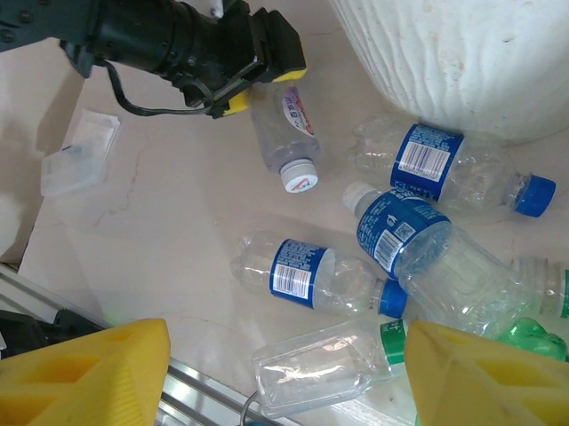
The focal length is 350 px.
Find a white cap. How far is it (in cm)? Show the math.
Location: (300, 176)
Edges: (282, 180), (316, 171)
Size in pixels = sqrt((316 - 282)^2 + (180 - 171)^2) = 35 px
Actual size: about 3.2 cm
Distance = focal length * actual size / size in pixels = 350 * 3.2 / 35 = 32.0 cm
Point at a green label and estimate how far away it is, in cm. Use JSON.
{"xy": [393, 342], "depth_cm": 26.3}
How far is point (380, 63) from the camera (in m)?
0.238
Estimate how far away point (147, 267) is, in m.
0.448
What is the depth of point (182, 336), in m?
0.402
